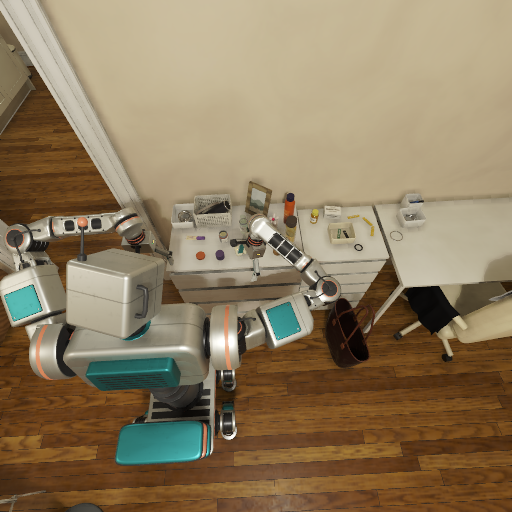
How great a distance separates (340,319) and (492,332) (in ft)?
2.882

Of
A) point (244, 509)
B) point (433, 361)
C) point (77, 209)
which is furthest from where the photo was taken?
point (77, 209)

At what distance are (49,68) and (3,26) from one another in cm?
461.6

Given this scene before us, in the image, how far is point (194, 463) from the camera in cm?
167.7

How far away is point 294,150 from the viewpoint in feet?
4.520

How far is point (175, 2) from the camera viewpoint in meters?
0.898

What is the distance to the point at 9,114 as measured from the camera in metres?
3.581

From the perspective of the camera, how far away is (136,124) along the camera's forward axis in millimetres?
1229

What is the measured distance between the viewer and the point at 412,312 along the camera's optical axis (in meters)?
2.127

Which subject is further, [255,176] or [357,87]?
[255,176]

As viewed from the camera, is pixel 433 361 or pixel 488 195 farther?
pixel 433 361

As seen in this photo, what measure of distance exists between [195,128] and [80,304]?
2.906ft

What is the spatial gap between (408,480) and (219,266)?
5.160 ft

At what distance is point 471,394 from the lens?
1.829m

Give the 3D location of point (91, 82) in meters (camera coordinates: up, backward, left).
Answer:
(0.642, -1.081, 0.609)

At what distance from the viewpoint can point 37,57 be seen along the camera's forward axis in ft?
3.244

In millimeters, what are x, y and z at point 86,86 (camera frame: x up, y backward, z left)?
(634, -1092, 634)

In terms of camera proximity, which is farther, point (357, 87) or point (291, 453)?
point (291, 453)

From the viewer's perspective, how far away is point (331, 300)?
1.009 metres

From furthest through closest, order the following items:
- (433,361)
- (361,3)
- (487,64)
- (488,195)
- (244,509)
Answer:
1. (433,361)
2. (488,195)
3. (244,509)
4. (487,64)
5. (361,3)

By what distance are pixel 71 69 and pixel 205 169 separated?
0.622m

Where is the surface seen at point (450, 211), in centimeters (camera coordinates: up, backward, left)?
(25.5, -167.6, -111.6)

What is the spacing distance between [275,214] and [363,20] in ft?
2.726
